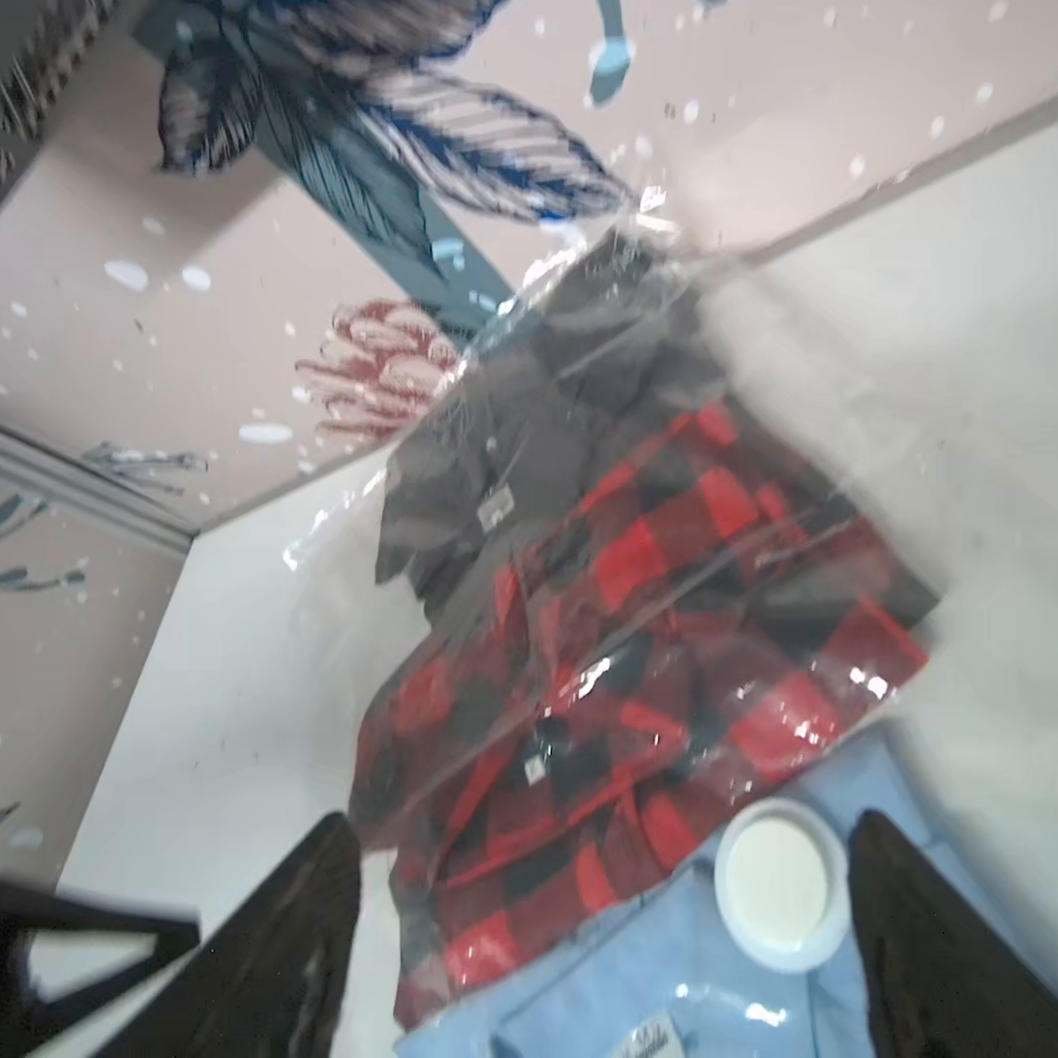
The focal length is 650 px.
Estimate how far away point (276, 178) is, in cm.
49.9
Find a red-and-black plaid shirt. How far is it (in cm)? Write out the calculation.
Pixel: (690, 640)
Edges: (393, 894), (846, 499)
Span in pixels = √((846 − 393)² + (894 − 499)²) = 601 px
True span ≈ 31.8 cm
Distance from the camera = focal length × true span ÷ span in pixels = 650 × 31.8 ÷ 601 = 34.4 cm
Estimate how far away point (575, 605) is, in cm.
36.8
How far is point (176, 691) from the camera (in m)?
0.670
